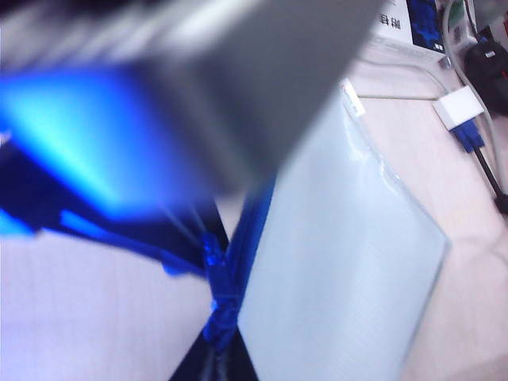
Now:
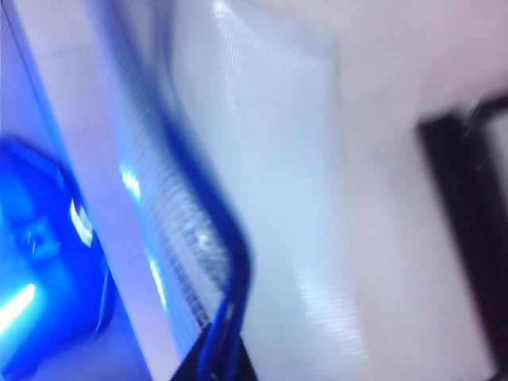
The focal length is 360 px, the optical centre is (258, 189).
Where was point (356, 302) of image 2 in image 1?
out of view
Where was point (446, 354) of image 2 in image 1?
out of view
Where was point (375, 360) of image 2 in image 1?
out of view
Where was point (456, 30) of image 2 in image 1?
[449, 311]
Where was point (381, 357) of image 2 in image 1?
out of view
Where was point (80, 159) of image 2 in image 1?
out of view
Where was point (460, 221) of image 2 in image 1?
out of view
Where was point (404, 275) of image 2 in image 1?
out of view
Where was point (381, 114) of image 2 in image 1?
out of view
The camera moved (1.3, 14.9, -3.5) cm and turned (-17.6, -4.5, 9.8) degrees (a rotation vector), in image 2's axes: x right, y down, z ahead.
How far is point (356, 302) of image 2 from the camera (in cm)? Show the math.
In image 1: out of view, so can't triangulate
Estimated depth ≈ 34.9 cm
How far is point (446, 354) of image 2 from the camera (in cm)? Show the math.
In image 1: out of view, so can't triangulate
Estimated depth ≈ 37.1 cm
